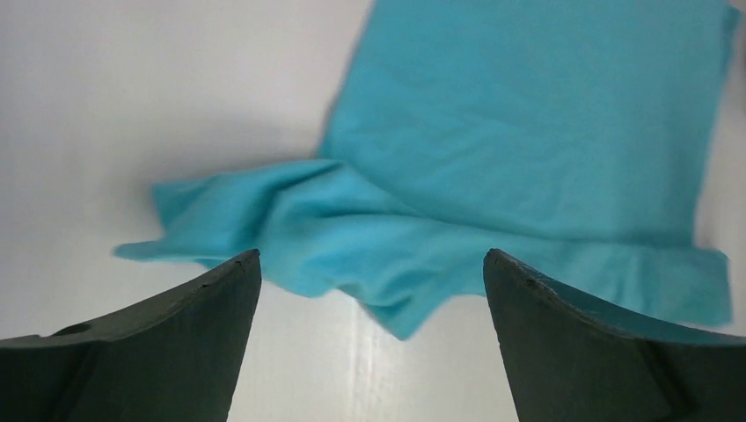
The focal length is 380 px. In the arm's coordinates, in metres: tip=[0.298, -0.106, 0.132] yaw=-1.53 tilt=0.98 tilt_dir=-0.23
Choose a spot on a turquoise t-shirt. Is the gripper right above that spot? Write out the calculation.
Turquoise t-shirt: pixel (528, 132)
Spot straight below the gripper: (310, 248)
Error right in the image ≈ 0.204 m
Error up in the image ≈ 0.103 m
Image right, in the arm's axes = (cos(yaw), sin(yaw)) = (cos(-1.53), sin(-1.53)) = (0.041, -0.999)
Image up, in the arm's axes = (-sin(yaw), cos(yaw)) = (0.999, 0.041)
Move = error right × image right + error up × image up = 0.204 × (0.041, -0.999) + 0.103 × (0.999, 0.041) = (0.111, -0.200) m
Goal = tip + move = (0.298, -0.106) + (0.111, -0.200) = (0.409, -0.306) m
Distance to move = √(0.111² + (-0.200)²) = 0.229 m
Lined up (within 0.02 m)? 0.229 ≥ 0.02, so no
